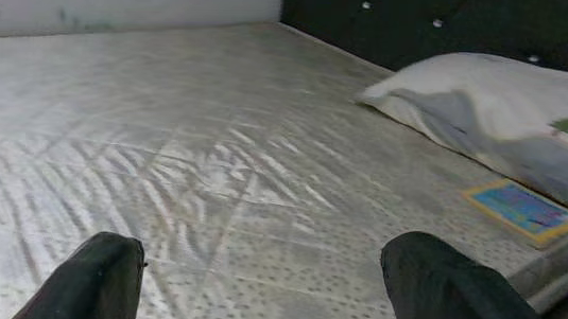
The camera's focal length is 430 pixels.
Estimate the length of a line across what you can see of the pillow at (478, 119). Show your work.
Physical size: about 24.6 cm
Opposite edges: (462, 153), (507, 60)
Size in pixels = sqrt((507 - 462)^2 + (153 - 60)^2) = 103 px
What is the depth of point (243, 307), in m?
0.557
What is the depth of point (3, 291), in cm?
54.0
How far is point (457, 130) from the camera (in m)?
0.968
